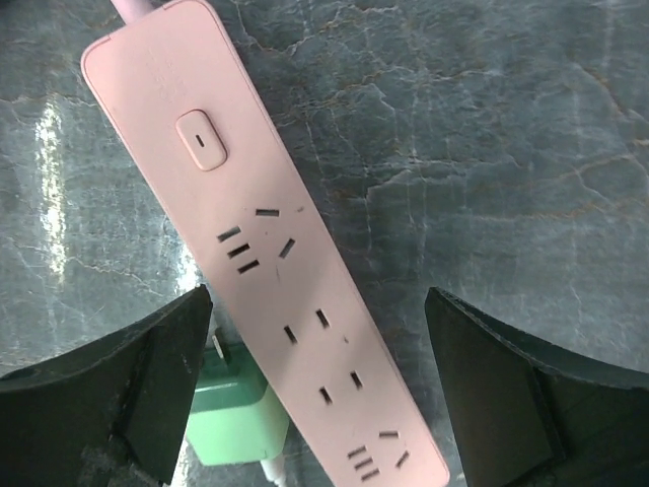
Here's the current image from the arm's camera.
### Using clock directions with 12 straight ahead, is the pink power strip nearer 9 o'clock or 3 o'clock for someone in front of the camera facing it?
3 o'clock

### If the image centre were the origin and the x-axis pointed left, would the pink power strip's x value be positive or negative?
positive

